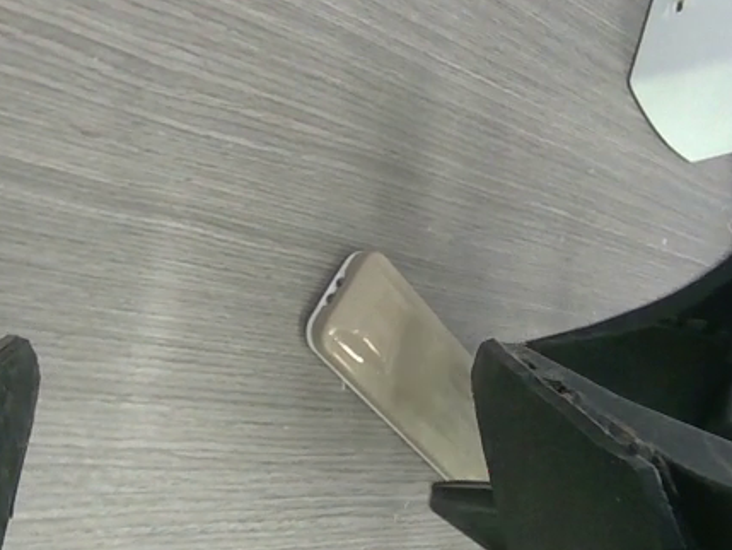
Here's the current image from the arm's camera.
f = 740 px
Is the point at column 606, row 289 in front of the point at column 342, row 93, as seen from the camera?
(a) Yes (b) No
b

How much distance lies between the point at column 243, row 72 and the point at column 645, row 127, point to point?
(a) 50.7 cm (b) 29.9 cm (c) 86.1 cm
b

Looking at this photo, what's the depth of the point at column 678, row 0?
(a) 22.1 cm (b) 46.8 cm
b

